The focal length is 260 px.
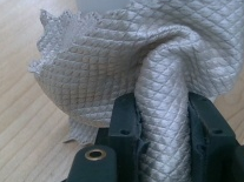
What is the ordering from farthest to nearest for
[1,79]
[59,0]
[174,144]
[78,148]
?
[59,0] → [1,79] → [78,148] → [174,144]

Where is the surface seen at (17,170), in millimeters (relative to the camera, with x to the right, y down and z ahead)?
(-61, 47, 151)

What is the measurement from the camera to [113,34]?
0.09 metres

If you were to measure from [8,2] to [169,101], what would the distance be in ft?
0.68

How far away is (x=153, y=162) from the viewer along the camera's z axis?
78 millimetres

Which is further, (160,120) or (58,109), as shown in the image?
(58,109)

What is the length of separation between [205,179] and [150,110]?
27mm

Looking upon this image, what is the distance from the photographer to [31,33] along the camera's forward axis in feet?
0.70

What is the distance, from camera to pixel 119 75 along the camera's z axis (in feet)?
0.32

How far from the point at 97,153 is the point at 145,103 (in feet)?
0.08

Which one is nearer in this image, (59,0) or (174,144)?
(174,144)

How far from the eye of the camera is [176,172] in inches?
3.01

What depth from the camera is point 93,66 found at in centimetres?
9.5

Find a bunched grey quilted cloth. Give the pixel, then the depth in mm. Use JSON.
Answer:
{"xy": [150, 65], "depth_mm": 86}

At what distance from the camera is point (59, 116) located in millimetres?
169

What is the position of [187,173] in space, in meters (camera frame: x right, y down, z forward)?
(0.021, 0.026, 0.079)

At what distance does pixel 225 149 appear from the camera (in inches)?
2.65
